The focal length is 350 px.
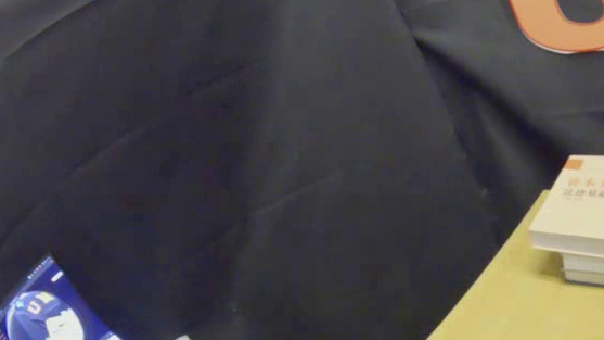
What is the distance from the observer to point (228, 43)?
0.74 metres

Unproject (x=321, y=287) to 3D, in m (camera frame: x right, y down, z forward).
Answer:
(0.037, 0.319, 0.801)

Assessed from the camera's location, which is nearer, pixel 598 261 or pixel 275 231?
pixel 598 261

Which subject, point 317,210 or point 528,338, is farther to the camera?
point 317,210

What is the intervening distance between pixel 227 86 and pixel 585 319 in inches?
32.57

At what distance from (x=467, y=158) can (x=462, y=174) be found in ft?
0.18

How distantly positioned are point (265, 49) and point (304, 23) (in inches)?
4.66

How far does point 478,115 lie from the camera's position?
2.606ft

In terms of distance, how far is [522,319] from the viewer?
382mm

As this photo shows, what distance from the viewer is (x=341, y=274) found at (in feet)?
2.66

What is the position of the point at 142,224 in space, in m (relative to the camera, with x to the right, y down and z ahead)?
(-0.364, 0.112, 0.709)

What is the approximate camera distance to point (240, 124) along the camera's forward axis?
0.76 m

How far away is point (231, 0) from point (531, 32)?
0.68 metres

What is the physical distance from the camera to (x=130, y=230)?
700 millimetres

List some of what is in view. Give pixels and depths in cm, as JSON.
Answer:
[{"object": "wooden worktop", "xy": [521, 318], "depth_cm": 38.5}]

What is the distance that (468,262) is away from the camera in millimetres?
888

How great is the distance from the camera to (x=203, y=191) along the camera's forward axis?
2.446 ft

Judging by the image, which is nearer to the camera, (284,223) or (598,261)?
(598,261)
